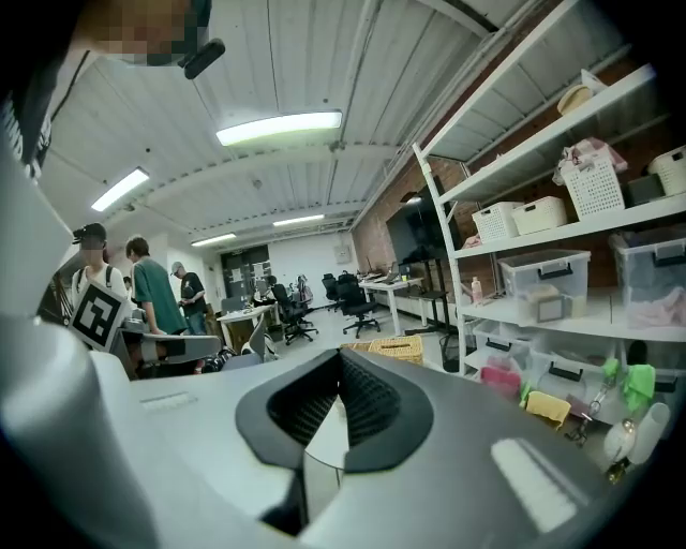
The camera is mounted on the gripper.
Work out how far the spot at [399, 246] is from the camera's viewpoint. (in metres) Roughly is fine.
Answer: ~2.09 metres.
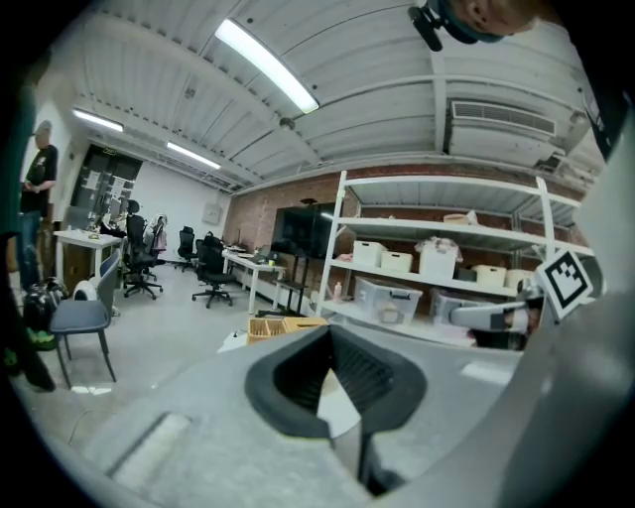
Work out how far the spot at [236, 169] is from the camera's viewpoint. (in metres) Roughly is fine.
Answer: ~2.91 metres.
